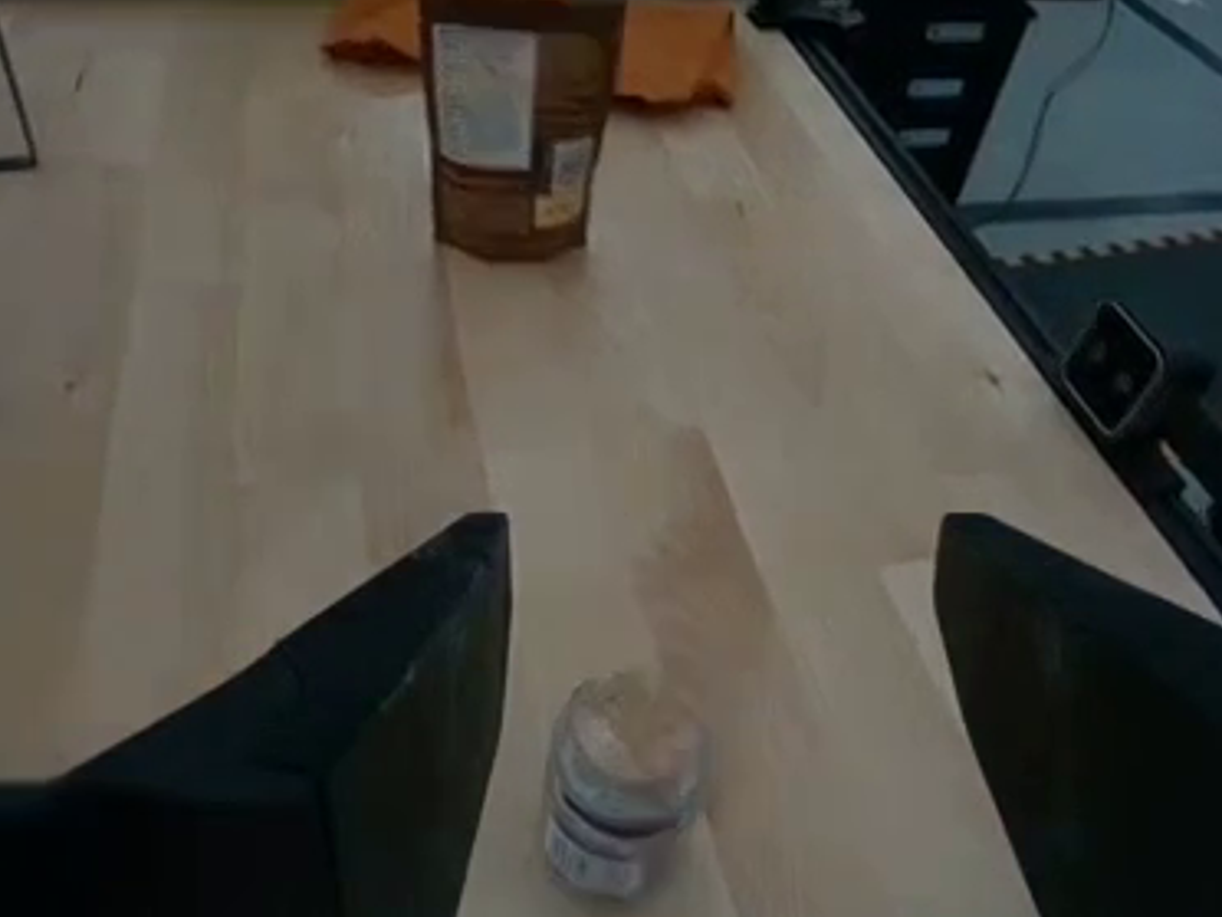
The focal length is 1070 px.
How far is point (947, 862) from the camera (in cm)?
30.2
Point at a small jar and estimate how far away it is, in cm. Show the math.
Position in the image: (629, 734)
Endpoints: (551, 777), (698, 795)
Size in the image = √((698 - 551)² + (795 - 777)²) = 148 px
Actual size ≈ 3.6 cm
Distance = focal length · actual size / size in the image = 1070 · 3.6 / 148 = 26.0 cm
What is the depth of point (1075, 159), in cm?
223.3
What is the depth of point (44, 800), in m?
0.035
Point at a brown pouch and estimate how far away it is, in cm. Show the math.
Position in the image: (517, 50)
Endpoints: (428, 123), (602, 123)
Size in the image = 602 - 428 = 174 px
Actual size ≈ 7.2 cm
Distance = focal length · actual size / size in the image = 1070 · 7.2 / 174 = 44.3 cm
